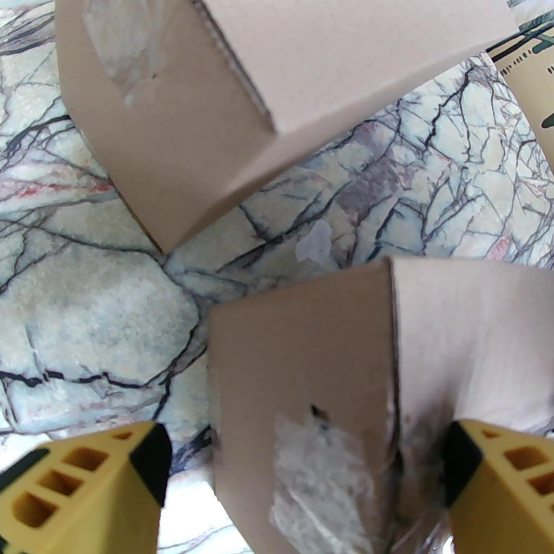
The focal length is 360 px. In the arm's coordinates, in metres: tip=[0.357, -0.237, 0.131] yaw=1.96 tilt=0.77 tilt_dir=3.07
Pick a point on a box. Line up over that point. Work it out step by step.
Box: pixel (194, 100)
Spot straight below the gripper: (220, 391)
Error right in the picture ≈ -0.033 m
Error up in the picture ≈ 0.080 m
Picture right, in the arm's axes = (cos(yaw), sin(yaw)) = (cos(1.96), sin(1.96)) = (-0.379, 0.925)
Picture up, in the arm's axes = (-sin(yaw), cos(yaw)) = (-0.925, -0.379)
Move = error right × picture right + error up × picture up = -0.033 × (-0.379, 0.925) + 0.080 × (-0.925, -0.379) = (-0.061, -0.061) m
New position = tip + move = (0.357, -0.237) + (-0.061, -0.061) = (0.296, -0.298) m
Length of the move = √((-0.061)² + (-0.061)²) = 0.086 m
Lined up to begin with (within 0.02 m)? 0.086 ≥ 0.02, so no
